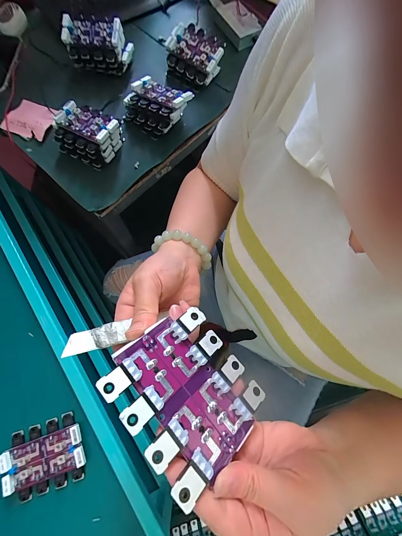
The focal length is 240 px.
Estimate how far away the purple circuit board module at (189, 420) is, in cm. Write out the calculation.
Edges: (120, 348), (213, 483)
True span: about 11.8 cm
Span in pixels = sqrt((213 - 120)^2 + (483 - 348)^2) = 164 px
Depth = focal length * true span / span in pixels = 240 * 11.8 / 164 = 17.3 cm
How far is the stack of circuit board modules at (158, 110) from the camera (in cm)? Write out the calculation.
Edges: (130, 86), (182, 116)
True span: about 11.9 cm
Span in pixels = sqrt((182 - 130)^2 + (116 - 86)^2) = 60 px
Depth = focal length * true span / span in pixels = 240 * 11.9 / 60 = 47.6 cm
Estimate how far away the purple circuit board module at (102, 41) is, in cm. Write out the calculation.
Edges: (64, 44), (133, 44)
True span: about 14.4 cm
Span in pixels = 133 - 64 = 69 px
Depth = focal length * true span / span in pixels = 240 * 14.4 / 69 = 50.1 cm
